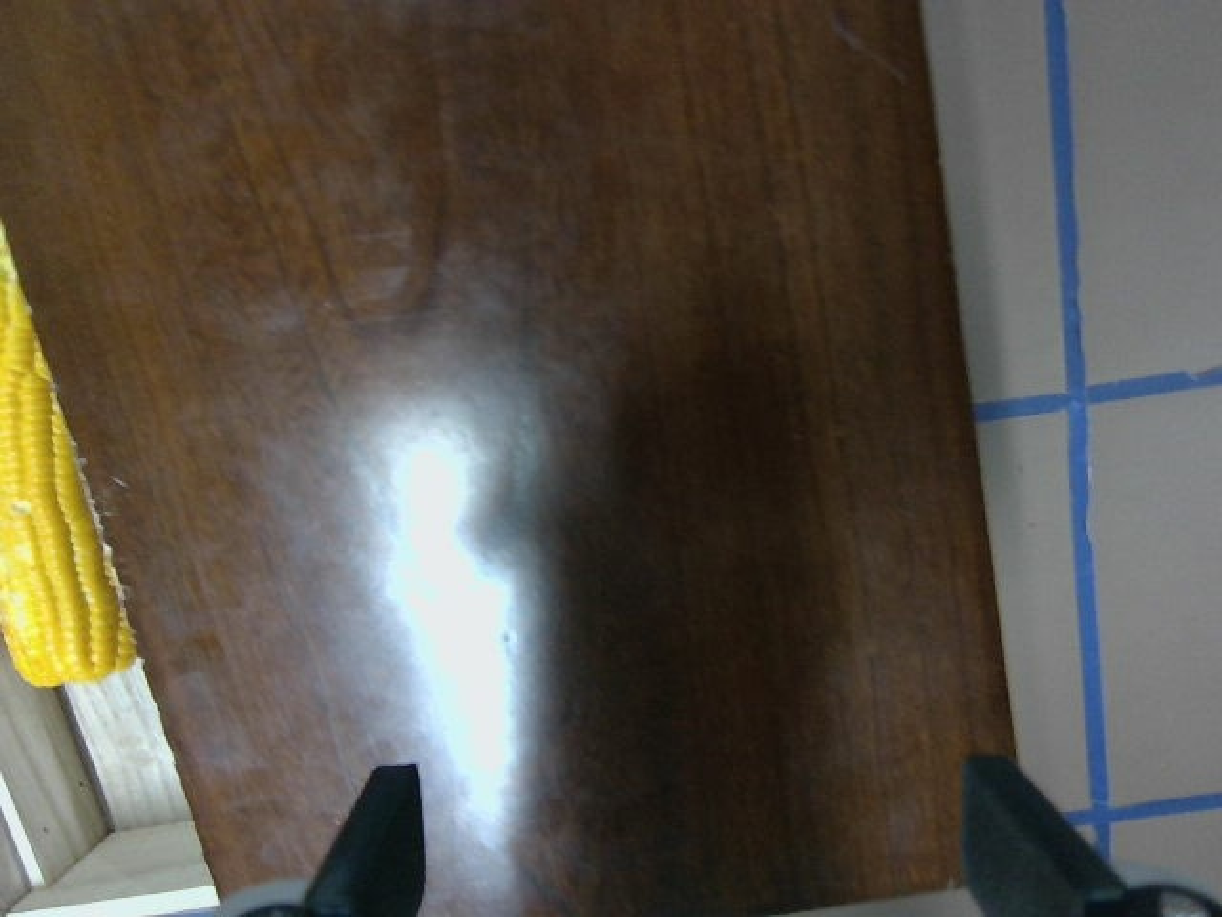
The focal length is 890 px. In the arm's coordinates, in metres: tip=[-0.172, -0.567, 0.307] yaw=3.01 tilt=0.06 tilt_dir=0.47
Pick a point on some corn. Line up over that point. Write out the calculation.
Corn: at (65, 625)
Where the gripper would land: (678, 606)
Offset right in the picture ≈ -0.221 m
Offset up in the picture ≈ -0.021 m
Picture right, in the arm's axes = (cos(yaw), sin(yaw)) = (cos(3.01), sin(3.01)) = (-0.991, 0.131)
Picture up, in the arm's axes = (-sin(yaw), cos(yaw)) = (-0.131, -0.991)
Move = offset right × picture right + offset up × picture up = -0.221 × (-0.991, 0.131) + (-0.021) × (-0.131, -0.991) = (0.222, -0.008) m
Goal = tip + move = (-0.172, -0.567) + (0.222, -0.008) = (0.050, -0.575) m
Length of the move = √(0.222² + (-0.008)²) = 0.222 m
Lined up before the move (within 0.02 m)? 0.222 ≥ 0.02, so no
